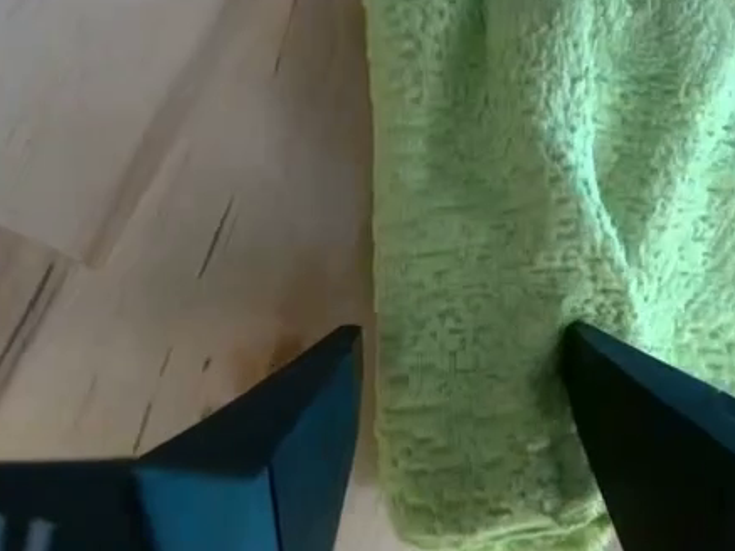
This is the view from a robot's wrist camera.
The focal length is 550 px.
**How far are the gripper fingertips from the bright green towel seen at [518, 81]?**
2.2 inches from the fingertips.

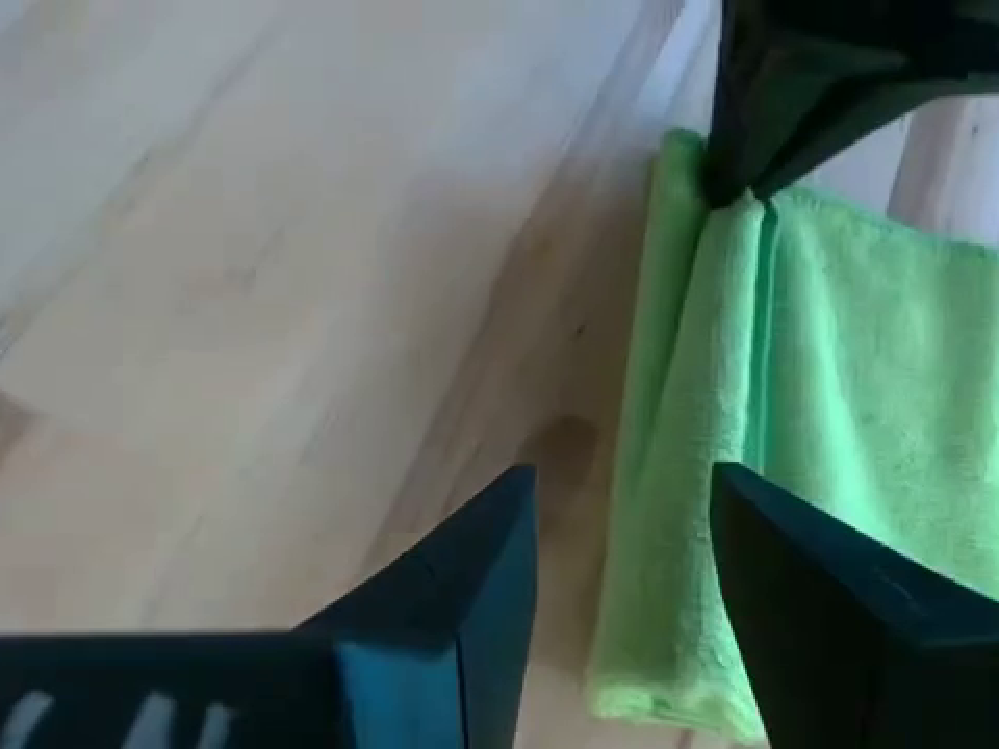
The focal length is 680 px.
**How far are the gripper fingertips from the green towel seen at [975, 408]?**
5.5 inches from the fingertips.

